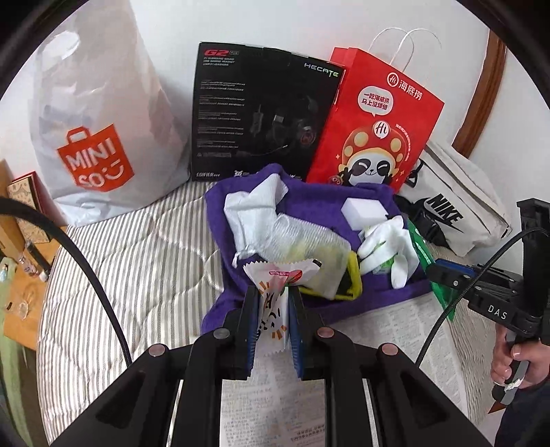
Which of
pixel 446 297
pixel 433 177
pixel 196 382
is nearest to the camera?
pixel 196 382

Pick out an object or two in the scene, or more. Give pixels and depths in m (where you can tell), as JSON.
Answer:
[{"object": "striped bedding", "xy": [138, 275], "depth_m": 0.217}, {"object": "white MINISO bag", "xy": [93, 138]}, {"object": "green packet", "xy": [443, 292], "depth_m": 0.166}, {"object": "white snack packet", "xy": [275, 303], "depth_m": 0.116}, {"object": "purple towel", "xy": [309, 193], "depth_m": 0.338}, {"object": "clear bag", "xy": [306, 244]}]

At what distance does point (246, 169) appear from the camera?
1.130ft

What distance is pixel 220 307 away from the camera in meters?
0.181

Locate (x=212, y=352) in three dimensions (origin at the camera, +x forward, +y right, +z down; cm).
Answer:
(6.6, -2.1, 4.1)

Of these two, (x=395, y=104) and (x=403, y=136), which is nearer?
(x=395, y=104)

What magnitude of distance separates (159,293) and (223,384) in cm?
12.3

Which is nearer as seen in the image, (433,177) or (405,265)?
(405,265)

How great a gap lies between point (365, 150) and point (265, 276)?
32.7cm

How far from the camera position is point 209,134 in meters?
0.281

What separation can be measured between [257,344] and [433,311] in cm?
31.6

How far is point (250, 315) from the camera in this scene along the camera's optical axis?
92mm

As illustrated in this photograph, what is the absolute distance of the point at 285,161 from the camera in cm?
34.5

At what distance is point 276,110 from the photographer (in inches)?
10.68

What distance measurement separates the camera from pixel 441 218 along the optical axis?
36.5 cm

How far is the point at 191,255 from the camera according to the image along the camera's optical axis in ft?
0.831

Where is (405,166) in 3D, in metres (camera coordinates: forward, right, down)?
(0.364, 0.285, -0.153)

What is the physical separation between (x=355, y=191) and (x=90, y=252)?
44.6 cm
